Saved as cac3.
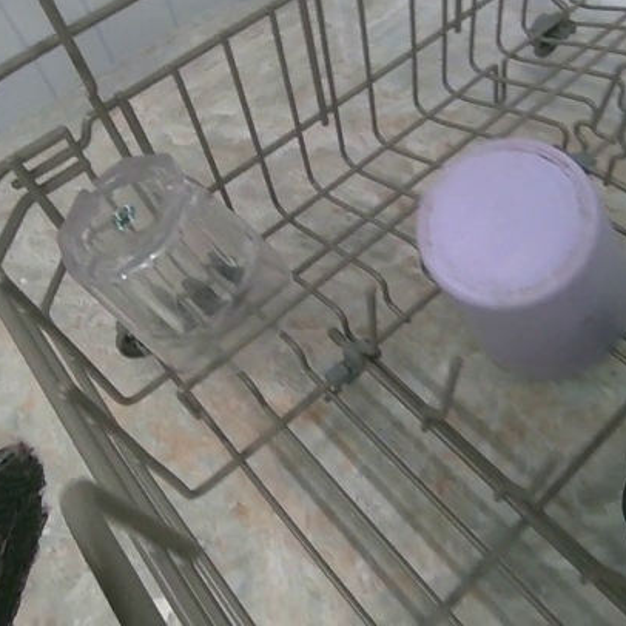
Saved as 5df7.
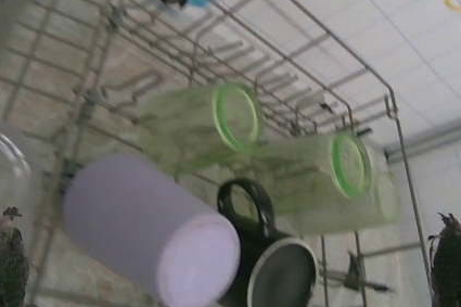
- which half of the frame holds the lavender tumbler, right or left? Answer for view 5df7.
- Left.
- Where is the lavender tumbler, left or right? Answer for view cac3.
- Right.
